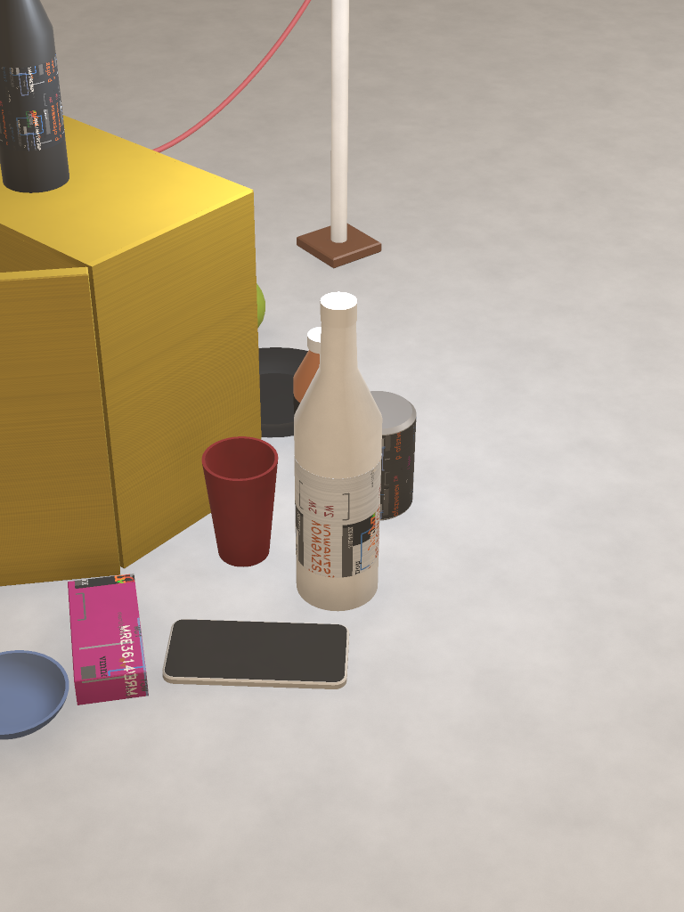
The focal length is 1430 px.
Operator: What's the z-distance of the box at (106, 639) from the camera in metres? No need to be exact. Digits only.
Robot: 1.2
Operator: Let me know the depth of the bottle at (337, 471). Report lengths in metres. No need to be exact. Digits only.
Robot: 1.2
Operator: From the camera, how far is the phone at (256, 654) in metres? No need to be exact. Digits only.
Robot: 1.2
